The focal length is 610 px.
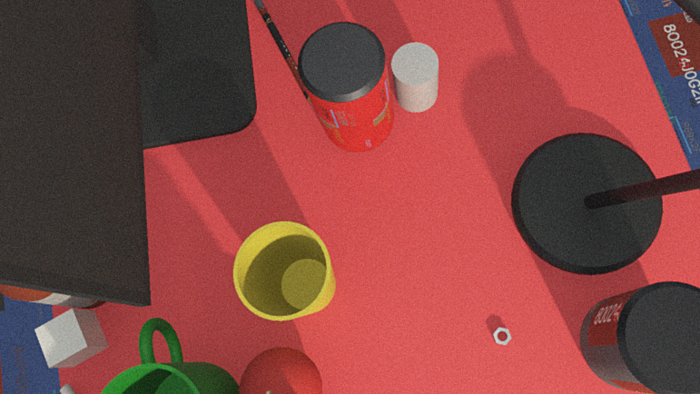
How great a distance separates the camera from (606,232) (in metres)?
0.49

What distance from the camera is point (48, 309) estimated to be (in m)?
1.56

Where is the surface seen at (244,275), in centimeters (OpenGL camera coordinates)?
(-7.8, -5.9, -45.6)

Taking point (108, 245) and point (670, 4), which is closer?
point (108, 245)

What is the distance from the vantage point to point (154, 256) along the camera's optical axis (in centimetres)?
55.5

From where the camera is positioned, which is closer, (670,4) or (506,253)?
(506,253)

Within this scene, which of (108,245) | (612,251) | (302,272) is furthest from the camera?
(302,272)

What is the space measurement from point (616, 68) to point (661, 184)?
0.20 metres

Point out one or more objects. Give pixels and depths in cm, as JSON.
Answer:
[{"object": "pencil", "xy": [280, 44], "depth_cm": 58.6}, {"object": "can", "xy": [661, 341], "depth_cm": 38.2}, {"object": "mug", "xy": [166, 388], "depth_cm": 52.0}, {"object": "cup", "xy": [283, 271], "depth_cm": 53.0}]

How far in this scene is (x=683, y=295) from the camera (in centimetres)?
38.7

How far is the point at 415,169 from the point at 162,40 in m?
0.28

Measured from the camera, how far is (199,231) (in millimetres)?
556

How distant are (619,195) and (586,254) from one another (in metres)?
0.07

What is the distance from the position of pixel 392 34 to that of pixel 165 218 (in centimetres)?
27.5

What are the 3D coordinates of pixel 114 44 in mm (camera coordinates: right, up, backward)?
(-184, 119, -479)

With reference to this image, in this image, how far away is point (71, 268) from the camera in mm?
367

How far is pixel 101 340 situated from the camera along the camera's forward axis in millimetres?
532

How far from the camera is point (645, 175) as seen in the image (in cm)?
50.0
